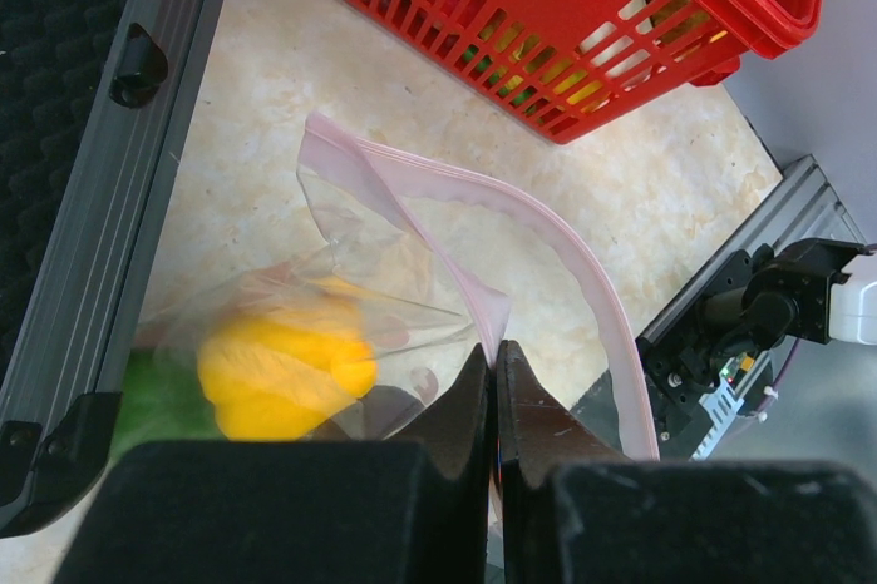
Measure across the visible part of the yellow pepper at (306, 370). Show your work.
Real size ≈ 8.3 cm
Opposite edges: (202, 389), (372, 358)
Apparent size = √((372 - 202)² + (389 - 358)²) = 173 px
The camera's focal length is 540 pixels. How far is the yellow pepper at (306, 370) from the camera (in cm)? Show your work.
Depth = focal length · real size / apparent size = 540 · 8.3 / 173 = 25.9 cm
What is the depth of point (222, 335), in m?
0.268
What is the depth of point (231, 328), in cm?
27.0
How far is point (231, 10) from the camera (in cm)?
40.9
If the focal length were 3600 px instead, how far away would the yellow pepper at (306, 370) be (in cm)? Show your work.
Depth = focal length · real size / apparent size = 3600 · 8.3 / 173 = 172.7 cm
